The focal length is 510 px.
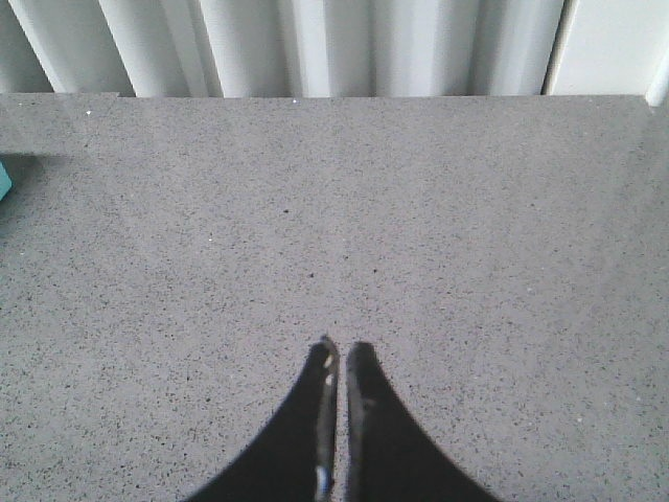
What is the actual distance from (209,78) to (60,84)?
21.0 centimetres

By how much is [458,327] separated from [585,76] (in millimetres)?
384

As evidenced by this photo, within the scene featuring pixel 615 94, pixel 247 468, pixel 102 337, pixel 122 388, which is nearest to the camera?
pixel 247 468

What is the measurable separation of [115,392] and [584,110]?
0.586 meters

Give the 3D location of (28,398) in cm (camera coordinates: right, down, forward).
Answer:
(-24.8, 12.8, 41.4)

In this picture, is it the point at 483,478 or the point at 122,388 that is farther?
the point at 122,388

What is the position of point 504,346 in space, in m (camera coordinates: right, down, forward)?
(0.135, 0.087, 0.419)

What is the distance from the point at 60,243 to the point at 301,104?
33.0cm

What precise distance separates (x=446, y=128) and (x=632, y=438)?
381mm

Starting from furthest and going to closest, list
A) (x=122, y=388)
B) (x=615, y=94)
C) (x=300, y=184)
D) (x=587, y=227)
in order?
(x=615, y=94), (x=300, y=184), (x=587, y=227), (x=122, y=388)

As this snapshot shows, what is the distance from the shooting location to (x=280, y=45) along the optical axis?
0.672m

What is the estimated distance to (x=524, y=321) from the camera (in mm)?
433

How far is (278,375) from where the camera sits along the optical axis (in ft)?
1.359

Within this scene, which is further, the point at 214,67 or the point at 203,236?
the point at 214,67

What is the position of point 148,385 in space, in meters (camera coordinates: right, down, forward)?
(-0.153, 0.118, 0.416)

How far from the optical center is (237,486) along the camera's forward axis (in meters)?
0.065

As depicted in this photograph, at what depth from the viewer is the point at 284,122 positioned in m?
0.645

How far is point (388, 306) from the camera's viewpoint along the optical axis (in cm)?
45.1

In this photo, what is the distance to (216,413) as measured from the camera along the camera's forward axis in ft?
1.301

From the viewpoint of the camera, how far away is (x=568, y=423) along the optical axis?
37.5 centimetres

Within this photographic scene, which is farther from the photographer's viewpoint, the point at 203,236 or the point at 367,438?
the point at 203,236

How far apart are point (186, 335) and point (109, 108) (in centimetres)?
39.6

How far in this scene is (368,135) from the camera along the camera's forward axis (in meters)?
0.618
